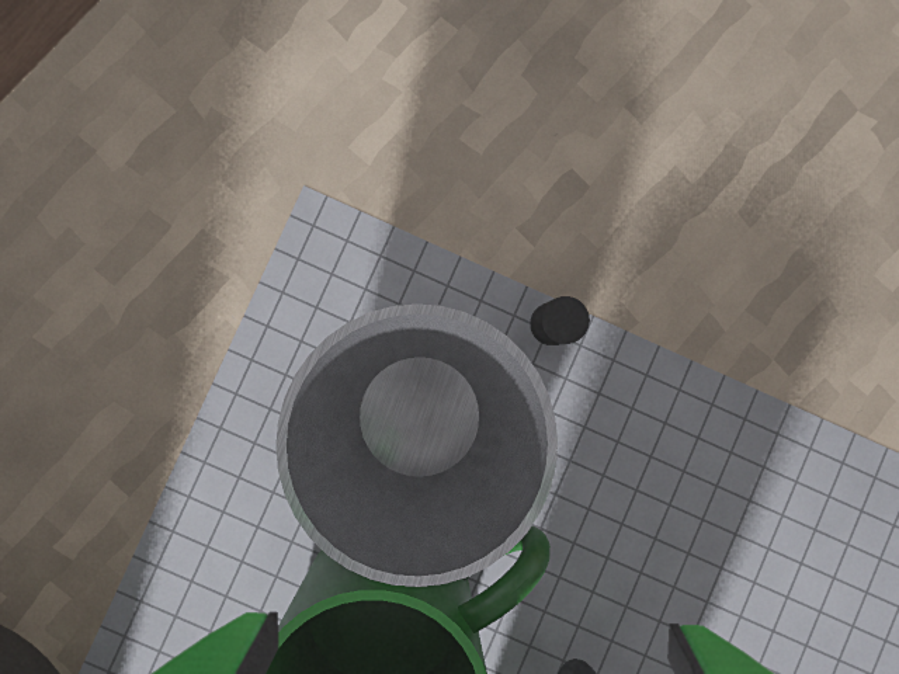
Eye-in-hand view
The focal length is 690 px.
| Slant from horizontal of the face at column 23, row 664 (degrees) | 76 |
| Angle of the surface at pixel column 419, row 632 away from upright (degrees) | 90 |
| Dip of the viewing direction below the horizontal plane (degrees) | 87 |
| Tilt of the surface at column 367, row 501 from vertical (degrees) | 7 |
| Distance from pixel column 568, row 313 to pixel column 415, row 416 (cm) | 8.0 |
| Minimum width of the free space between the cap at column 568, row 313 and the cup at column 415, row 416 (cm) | 2.9 |
